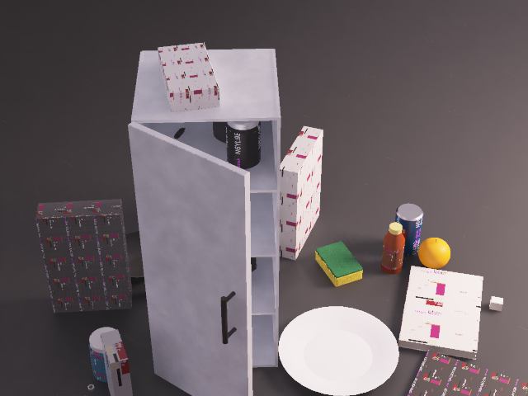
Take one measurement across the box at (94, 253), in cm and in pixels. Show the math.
True span ~ 18.4 cm
Edge pixels: (44, 260), (126, 250)
Span in pixels = sqrt((126 - 44)**2 + (260 - 250)**2) = 83 px
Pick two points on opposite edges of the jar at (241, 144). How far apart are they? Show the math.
True span ~ 6.4 cm
Edge pixels: (226, 144), (260, 144)
Span in pixels = 260 - 226 = 34 px
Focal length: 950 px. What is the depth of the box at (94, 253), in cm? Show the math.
Distance from the camera = focal length * true span / span in pixels = 950 * 18.4 / 83 = 210.6 cm
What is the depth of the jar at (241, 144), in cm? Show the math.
Distance from the camera = focal length * true span / span in pixels = 950 * 6.4 / 34 = 178.8 cm
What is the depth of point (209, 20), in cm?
333.4
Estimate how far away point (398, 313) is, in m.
2.20
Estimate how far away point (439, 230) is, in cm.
243.7
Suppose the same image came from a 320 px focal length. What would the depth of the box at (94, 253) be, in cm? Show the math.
Distance from the camera = focal length * true span / span in pixels = 320 * 18.4 / 83 = 70.9 cm
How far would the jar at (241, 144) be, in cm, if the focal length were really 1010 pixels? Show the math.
Distance from the camera = focal length * true span / span in pixels = 1010 * 6.4 / 34 = 190.1 cm
